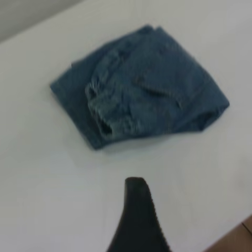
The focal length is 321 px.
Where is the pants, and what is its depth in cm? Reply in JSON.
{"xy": [147, 84], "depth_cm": 59.1}
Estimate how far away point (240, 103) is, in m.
0.654
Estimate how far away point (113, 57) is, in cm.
62.3
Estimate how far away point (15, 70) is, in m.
0.680
